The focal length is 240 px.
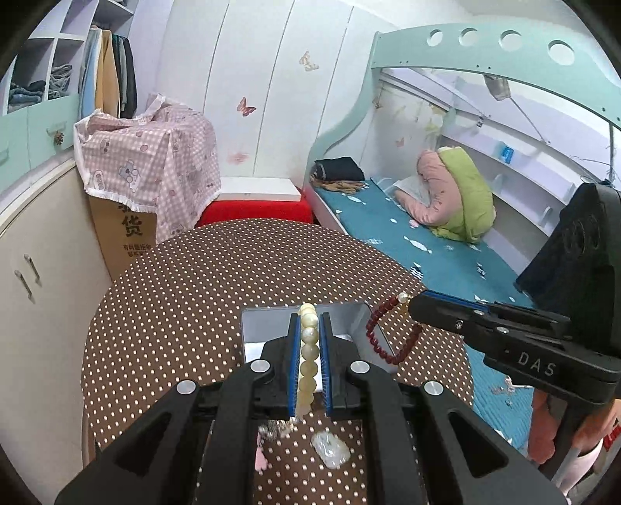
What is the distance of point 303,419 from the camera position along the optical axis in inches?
8.38

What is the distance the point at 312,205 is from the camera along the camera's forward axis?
162.1cm

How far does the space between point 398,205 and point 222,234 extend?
147.2 centimetres

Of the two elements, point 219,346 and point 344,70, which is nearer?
point 219,346

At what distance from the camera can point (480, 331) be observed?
0.10 metres

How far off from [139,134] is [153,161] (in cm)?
12.9

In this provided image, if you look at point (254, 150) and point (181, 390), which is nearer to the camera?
point (181, 390)

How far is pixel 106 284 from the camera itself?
0.89 metres

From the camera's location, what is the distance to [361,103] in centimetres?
144.2

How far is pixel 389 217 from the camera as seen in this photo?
1.42 m

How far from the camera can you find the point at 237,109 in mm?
1282

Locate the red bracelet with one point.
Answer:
(388, 330)

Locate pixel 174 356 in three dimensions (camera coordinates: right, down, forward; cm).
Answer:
(-16.1, 11.3, 23.3)

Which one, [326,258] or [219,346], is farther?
[326,258]

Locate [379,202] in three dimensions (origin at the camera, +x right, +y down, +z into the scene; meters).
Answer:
(0.467, -0.400, 1.574)

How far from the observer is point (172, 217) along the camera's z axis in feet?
2.67

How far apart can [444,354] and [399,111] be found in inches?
74.24

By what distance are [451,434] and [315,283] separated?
1.128 feet
